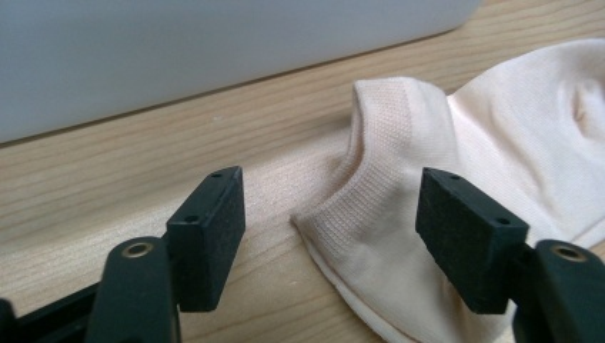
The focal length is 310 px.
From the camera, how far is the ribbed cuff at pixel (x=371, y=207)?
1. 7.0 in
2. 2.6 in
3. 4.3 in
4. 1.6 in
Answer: 3. 4.3 in
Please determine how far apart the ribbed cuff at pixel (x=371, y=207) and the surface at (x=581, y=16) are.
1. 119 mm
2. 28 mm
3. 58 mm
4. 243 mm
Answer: 4. 243 mm
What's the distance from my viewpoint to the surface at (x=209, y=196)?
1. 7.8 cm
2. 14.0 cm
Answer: 1. 7.8 cm
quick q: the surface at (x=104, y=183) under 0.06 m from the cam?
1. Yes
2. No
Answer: 2. No
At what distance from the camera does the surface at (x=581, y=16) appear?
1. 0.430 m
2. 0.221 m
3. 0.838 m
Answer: 2. 0.221 m
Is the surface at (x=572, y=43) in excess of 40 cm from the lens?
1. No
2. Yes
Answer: 1. No
